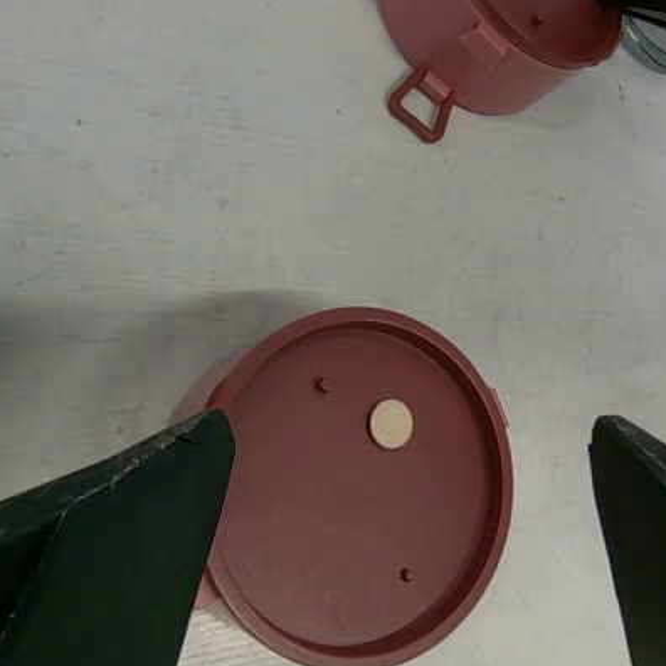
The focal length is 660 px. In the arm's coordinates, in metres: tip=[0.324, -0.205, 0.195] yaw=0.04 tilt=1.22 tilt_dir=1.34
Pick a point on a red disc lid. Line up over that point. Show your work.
Red disc lid: at (367, 512)
Spot straight below the gripper: (183, 472)
Error right in the image ≈ 0.059 m
Error up in the image ≈ -0.016 m
Image right, in the arm's axes = (cos(yaw), sin(yaw)) = (cos(0.04), sin(0.04)) = (0.999, 0.040)
Image up, in the arm's axes = (-sin(yaw), cos(yaw)) = (-0.040, 0.999)
Move = error right * image right + error up * image up = 0.059 * (0.999, 0.040) + (-0.016) * (-0.040, 0.999) = (0.060, -0.014) m
New position = tip + move = (0.324, -0.205) + (0.060, -0.014) = (0.384, -0.219) m
Distance to move = sqrt(0.060^2 + (-0.014)^2) = 0.062 m
Lined up before the move (within 0.02 m)? 0.062 >= 0.02, so no
